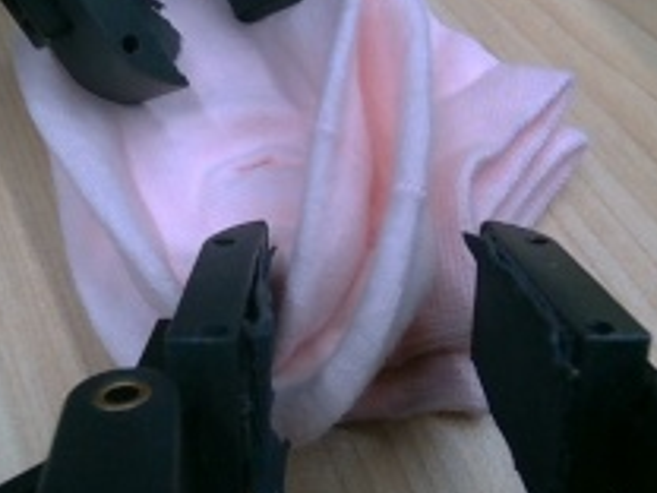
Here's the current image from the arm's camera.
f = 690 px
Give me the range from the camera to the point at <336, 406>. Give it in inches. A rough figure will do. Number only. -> 4
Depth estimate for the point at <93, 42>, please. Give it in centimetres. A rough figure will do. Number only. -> 11
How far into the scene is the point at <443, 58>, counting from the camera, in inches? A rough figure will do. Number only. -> 5
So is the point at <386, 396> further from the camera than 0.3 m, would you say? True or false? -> False
